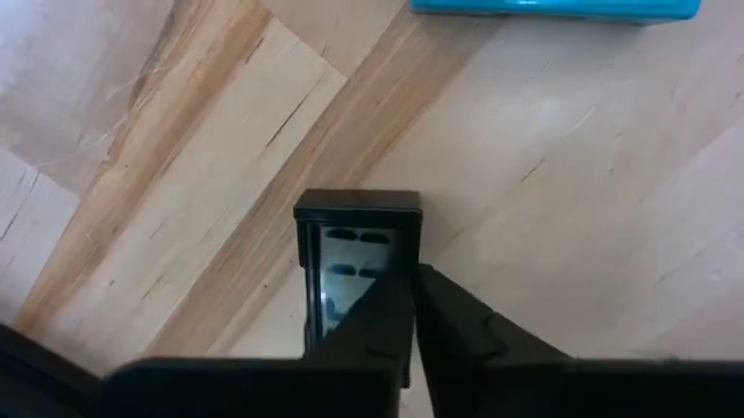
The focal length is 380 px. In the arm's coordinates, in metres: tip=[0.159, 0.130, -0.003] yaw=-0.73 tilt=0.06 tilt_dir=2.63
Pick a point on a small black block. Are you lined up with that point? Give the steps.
Small black block: pixel (355, 249)
Spot straight below the gripper: (409, 263)
Error right in the picture ≈ -0.015 m
Error up in the picture ≈ 0.014 m
Picture right, in the arm's axes = (cos(yaw), sin(yaw)) = (cos(-0.73), sin(-0.73)) = (0.745, -0.667)
Picture up, in the arm's axes = (-sin(yaw), cos(yaw)) = (0.667, 0.745)
Move = error right * picture right + error up * picture up = -0.015 * (0.745, -0.667) + 0.014 * (0.667, 0.745) = (-0.002, 0.020) m
Goal = tip + move = (0.159, 0.130) + (-0.002, 0.020) = (0.157, 0.150) m
Length of the move = sqrt((-0.002)^2 + 0.020^2) = 0.02010 m
Lined up (within 0.02 m)? 0.02010 >= 0.02, so no
